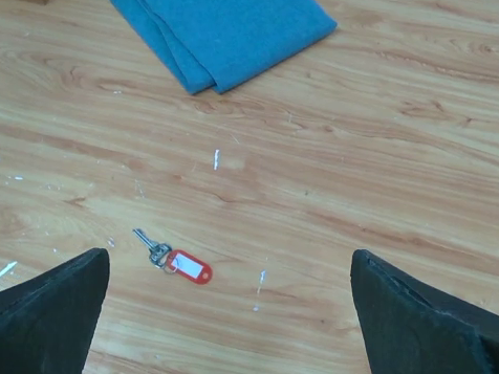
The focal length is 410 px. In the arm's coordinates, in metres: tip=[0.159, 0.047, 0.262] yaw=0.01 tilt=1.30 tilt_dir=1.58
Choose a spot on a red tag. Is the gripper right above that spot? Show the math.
Red tag: at (181, 263)
Spot straight below the gripper: (234, 340)
Gap right in the image ~ -0.053 m
Gap up in the image ~ 0.074 m
Image right, in the arm's axes = (cos(yaw), sin(yaw)) = (cos(0.01), sin(0.01)) = (1.000, 0.010)
Image up, in the arm's axes = (-sin(yaw), cos(yaw)) = (-0.010, 1.000)
Move = gap right * image right + gap up * image up = -0.053 * (1.000, 0.010) + 0.074 * (-0.010, 1.000) = (-0.054, 0.073) m
Target = tip + move = (0.159, 0.047) + (-0.054, 0.073) = (0.105, 0.120) m
Length of the move = sqrt((-0.054)**2 + 0.073**2) = 0.091 m
Lined up (within 0.02 m)? 0.091 >= 0.02, so no
